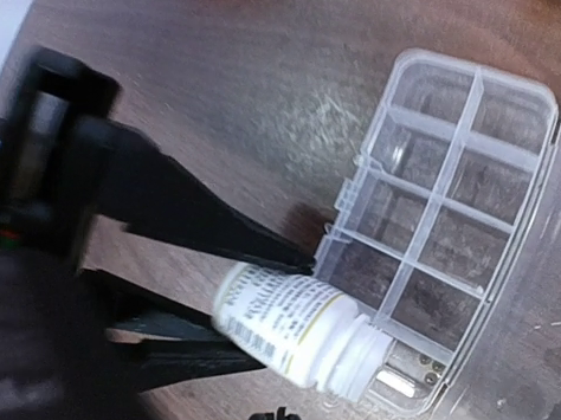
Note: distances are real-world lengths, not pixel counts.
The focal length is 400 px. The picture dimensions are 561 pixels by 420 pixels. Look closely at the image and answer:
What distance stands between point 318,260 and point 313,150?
5.2 centimetres

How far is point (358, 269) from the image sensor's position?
16.1cm

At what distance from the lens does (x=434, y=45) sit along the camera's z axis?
0.155 m

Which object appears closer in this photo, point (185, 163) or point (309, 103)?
point (309, 103)

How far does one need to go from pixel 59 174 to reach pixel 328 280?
0.382ft

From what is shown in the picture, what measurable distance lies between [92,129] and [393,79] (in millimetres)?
118

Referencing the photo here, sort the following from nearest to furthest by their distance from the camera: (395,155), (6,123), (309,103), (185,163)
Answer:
(6,123) < (395,155) < (309,103) < (185,163)

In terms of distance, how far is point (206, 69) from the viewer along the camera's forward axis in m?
0.225

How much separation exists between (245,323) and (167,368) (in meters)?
0.028

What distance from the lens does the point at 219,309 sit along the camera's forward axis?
4.97 inches

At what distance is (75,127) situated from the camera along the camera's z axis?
0.262 ft

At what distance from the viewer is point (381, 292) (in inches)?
6.06

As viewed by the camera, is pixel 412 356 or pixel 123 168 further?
pixel 412 356

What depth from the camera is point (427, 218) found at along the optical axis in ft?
0.487

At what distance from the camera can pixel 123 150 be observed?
0.278 ft

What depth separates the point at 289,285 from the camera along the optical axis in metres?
0.123

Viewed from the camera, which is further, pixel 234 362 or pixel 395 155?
pixel 395 155

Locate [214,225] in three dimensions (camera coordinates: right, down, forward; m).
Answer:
(-0.017, 0.004, 0.106)

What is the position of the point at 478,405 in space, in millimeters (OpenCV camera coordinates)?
(75, 73, 127)

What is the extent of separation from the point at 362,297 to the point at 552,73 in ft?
0.393

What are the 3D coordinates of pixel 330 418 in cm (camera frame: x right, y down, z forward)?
(2.2, 8.9, 15.6)

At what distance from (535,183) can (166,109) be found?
20.5 centimetres

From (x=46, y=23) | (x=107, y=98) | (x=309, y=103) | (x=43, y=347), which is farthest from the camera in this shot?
(x=46, y=23)
